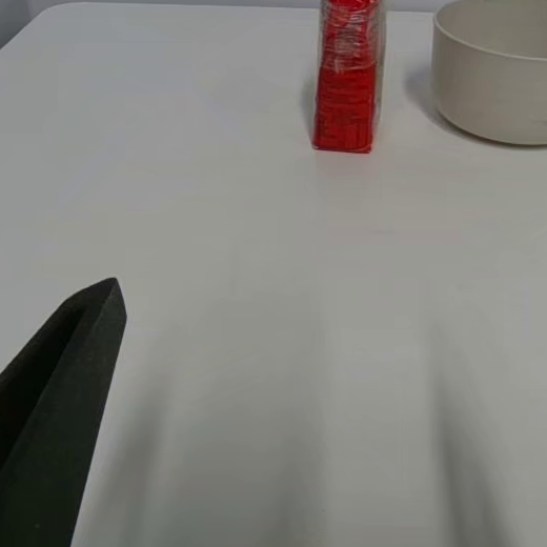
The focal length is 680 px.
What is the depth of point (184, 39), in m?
0.519
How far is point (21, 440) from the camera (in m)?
0.083
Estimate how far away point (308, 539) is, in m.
0.203
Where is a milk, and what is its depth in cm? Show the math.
Location: (348, 60)
Endpoints: (318, 57), (382, 61)
Size in pixels = sqrt((382 - 318)**2 + (61 - 57)**2) = 64 px
Physical size ~ 3.3 cm
Depth = focal length * physical size / size in pixels = 680 * 3.3 / 64 = 35.1 cm
